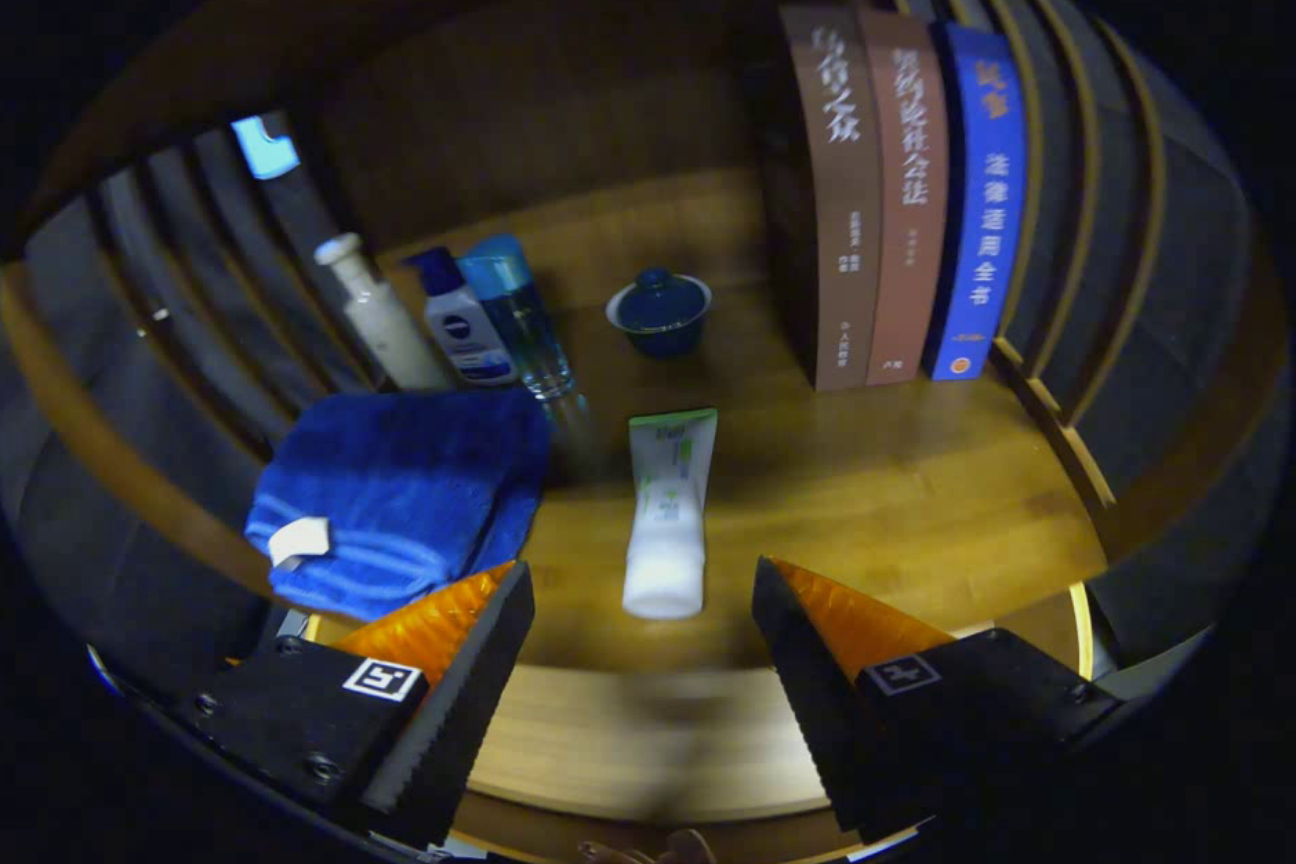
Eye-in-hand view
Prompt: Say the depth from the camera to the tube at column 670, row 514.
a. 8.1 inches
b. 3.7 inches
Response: a

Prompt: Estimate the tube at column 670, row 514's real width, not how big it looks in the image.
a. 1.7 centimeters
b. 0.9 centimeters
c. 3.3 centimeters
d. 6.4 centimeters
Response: c

